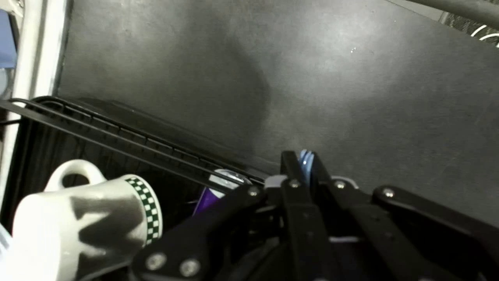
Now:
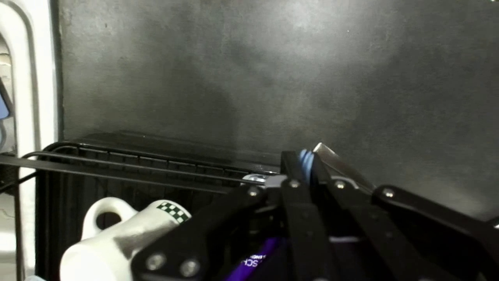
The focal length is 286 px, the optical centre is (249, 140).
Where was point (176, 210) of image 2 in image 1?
[142, 186]
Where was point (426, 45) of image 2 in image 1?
[427, 83]
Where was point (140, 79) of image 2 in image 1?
[140, 55]
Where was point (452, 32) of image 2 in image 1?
[456, 76]
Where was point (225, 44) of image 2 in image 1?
[229, 39]
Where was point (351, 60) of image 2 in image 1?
[349, 81]
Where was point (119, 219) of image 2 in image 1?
[87, 183]
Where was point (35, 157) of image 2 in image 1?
[22, 105]
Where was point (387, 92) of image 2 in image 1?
[379, 120]
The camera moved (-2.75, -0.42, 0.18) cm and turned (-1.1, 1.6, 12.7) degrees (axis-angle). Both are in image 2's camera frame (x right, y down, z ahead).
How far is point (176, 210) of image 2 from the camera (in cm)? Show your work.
Same point in image 1: (142, 186)
Lens distortion: small
Without the rotation = (142, 186) rotated by (1.1, -1.6, -12.7) degrees = (146, 204)
Parallax in x = 146 − 176 = -30 px
Pixels from centre = 146 − 249 = -103 px
Depth = (focal length × move right − pixels from centre × move ahead) ÷ parallax = (286 × (-2.75) − (-103) × 0.18) ÷ (-30) = (-786.5 − (-18.54)) ÷ (-30) = -767.96 ÷ (-30) = 25.6 cm
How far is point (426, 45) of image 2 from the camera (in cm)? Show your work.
Same point in image 1: (427, 83)
Lens distortion: small
Without the rotation = (427, 83) rotated by (1.1, -1.6, -12.7) degrees = (400, 42)
Parallax in x = 400 − 426 = -26 px
Pixels from centre = 400 − 249 = 151 px
Depth = (focal length × move right − pixels from centre × move ahead) ÷ parallax = (286 × (-2.75) − 151 × 0.18) ÷ (-26) = (-786.5 − 27.18) ÷ (-26) = -813.68 ÷ (-26) = 31.3 cm
